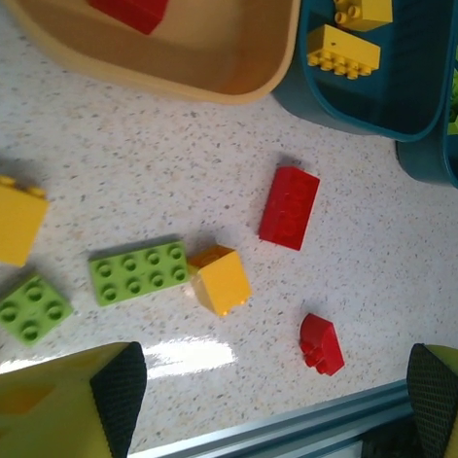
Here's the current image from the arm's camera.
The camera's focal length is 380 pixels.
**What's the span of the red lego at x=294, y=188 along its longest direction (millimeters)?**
62

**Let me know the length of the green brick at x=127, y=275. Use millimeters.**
62

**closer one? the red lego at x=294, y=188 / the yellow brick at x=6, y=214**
yellow brick

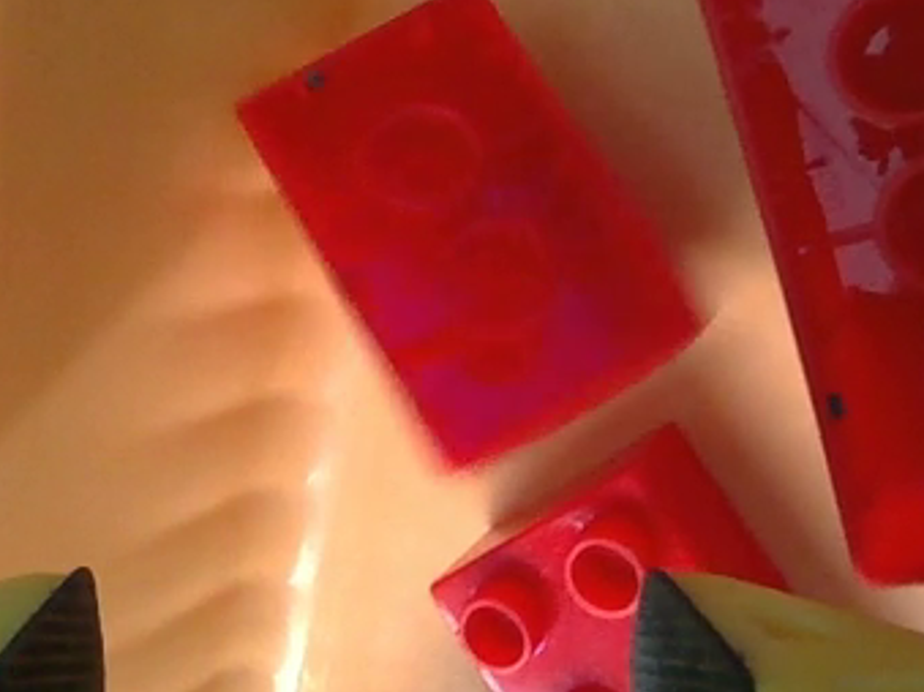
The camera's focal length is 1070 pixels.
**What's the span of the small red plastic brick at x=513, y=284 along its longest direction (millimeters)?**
48

